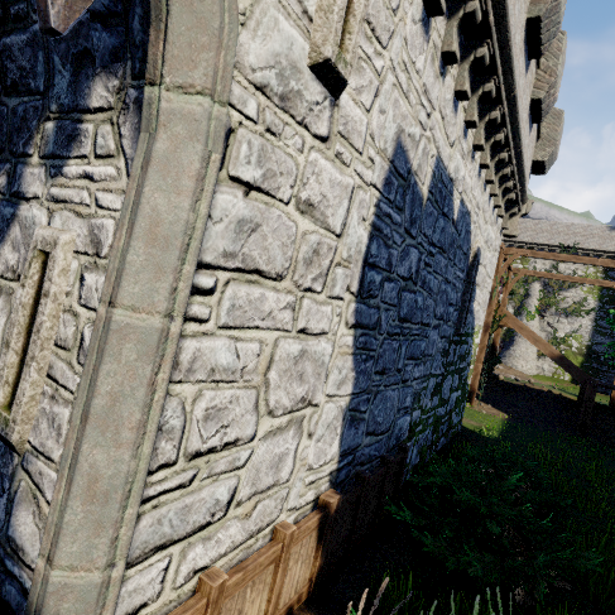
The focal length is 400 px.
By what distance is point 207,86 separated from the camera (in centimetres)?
204

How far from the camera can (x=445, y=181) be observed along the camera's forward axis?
6969mm

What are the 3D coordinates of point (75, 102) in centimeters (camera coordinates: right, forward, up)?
(-167, 282, 147)

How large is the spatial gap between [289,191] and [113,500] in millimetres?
2368

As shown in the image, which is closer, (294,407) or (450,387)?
(294,407)

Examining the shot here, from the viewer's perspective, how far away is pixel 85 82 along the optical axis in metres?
2.74

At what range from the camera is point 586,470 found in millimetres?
12624

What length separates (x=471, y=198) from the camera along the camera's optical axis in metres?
9.02

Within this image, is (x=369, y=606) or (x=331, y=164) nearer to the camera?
(x=331, y=164)

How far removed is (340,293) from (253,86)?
2.29 m

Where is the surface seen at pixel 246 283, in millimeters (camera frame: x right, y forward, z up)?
(-453, 3002, 184)

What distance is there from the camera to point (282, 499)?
4192mm

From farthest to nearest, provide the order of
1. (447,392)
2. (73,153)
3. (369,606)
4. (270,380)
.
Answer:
(447,392), (369,606), (270,380), (73,153)

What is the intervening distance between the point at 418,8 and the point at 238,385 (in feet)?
15.7

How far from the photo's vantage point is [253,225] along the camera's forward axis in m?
2.92

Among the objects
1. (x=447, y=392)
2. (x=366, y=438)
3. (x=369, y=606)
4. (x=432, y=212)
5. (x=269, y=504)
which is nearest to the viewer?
(x=269, y=504)

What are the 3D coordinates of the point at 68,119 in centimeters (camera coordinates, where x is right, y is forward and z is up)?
(-174, 287, 138)

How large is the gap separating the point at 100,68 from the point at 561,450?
17.7 metres

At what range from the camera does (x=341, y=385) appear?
16.3ft

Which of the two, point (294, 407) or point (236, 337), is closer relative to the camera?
point (236, 337)

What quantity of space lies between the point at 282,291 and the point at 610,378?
4739cm

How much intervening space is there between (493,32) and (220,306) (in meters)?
6.41

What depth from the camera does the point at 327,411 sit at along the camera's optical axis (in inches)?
188
